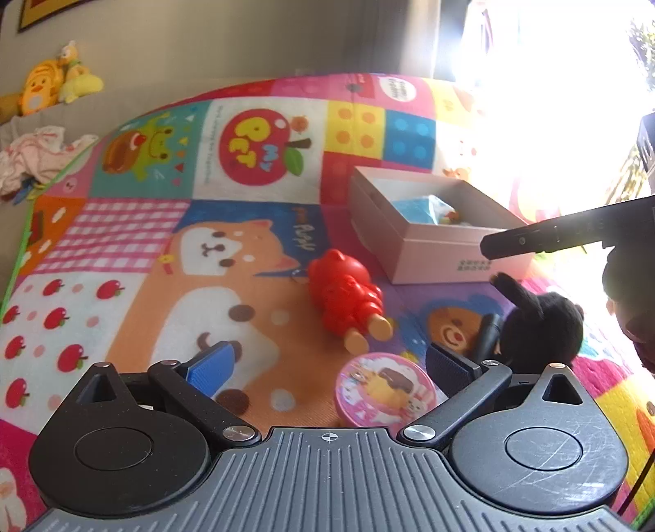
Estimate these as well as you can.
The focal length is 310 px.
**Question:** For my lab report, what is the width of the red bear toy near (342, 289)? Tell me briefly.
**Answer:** Something like 4.8 centimeters.

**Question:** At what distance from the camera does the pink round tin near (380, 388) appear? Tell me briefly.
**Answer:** Roughly 15.2 centimeters from the viewpoint.

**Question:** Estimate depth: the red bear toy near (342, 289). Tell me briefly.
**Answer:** Maybe 21.7 centimeters.

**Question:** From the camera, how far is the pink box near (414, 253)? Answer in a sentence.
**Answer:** I'd say 28.9 centimeters.

